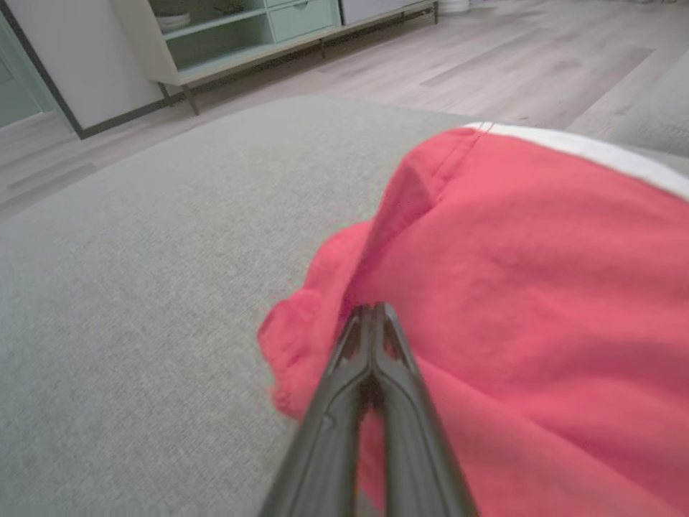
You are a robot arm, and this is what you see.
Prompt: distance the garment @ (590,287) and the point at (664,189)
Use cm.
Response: 5.7 centimetres

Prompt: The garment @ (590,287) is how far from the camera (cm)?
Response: 9.5 centimetres

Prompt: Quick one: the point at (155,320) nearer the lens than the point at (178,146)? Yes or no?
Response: yes

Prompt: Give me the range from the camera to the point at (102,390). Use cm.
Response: 16.5 centimetres

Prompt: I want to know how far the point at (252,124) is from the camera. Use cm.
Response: 41.2 centimetres

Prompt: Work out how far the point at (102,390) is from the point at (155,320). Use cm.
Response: 4.0 centimetres

